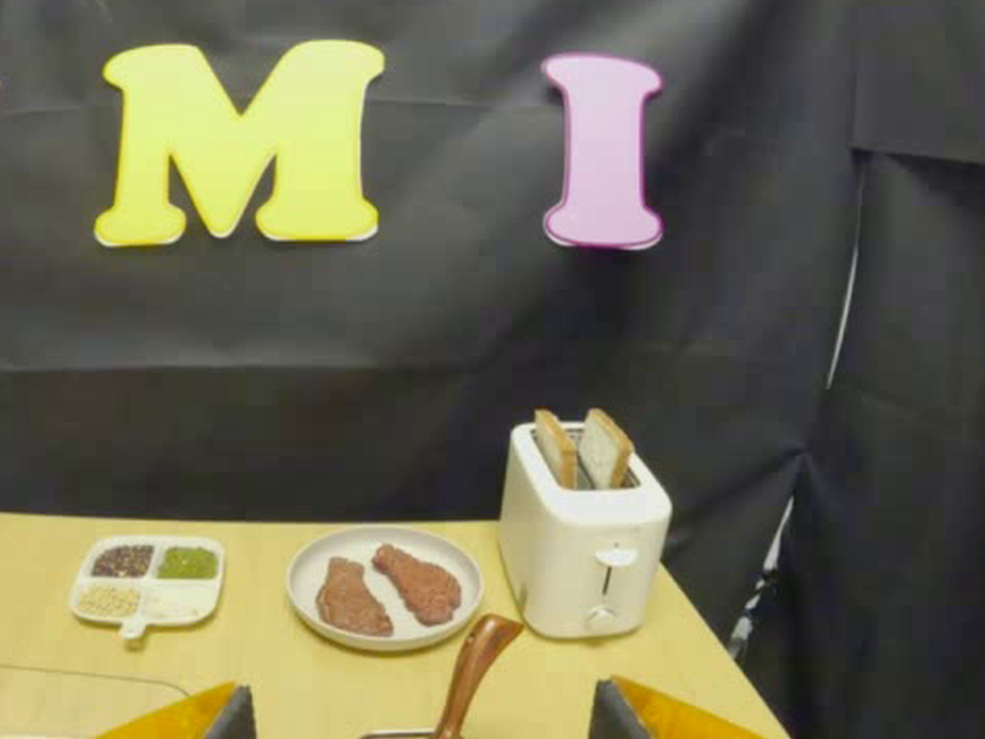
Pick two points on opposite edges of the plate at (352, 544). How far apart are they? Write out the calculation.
Actual size: about 20.3 cm
Edges: (288, 589), (482, 589)
Apparent size = 482 - 288 = 194 px
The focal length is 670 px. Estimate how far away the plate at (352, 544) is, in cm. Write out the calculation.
Distance from the camera = focal length * actual size / apparent size = 670 * 20.3 / 194 = 70.1 cm
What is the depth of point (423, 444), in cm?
91.3
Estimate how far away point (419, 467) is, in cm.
92.3
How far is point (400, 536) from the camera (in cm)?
76.9
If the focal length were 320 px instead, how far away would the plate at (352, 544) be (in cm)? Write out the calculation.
Distance from the camera = focal length * actual size / apparent size = 320 * 20.3 / 194 = 33.5 cm
